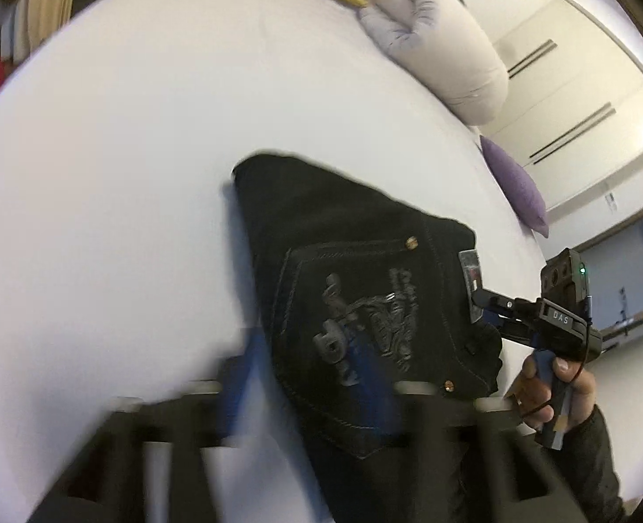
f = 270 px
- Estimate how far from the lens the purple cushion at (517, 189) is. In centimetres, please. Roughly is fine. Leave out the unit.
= 75
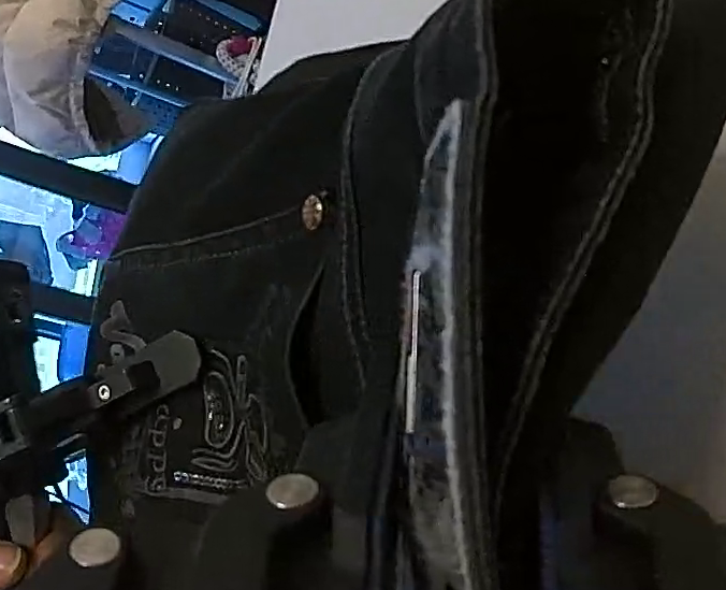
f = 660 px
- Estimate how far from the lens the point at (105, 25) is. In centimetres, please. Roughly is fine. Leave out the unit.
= 101
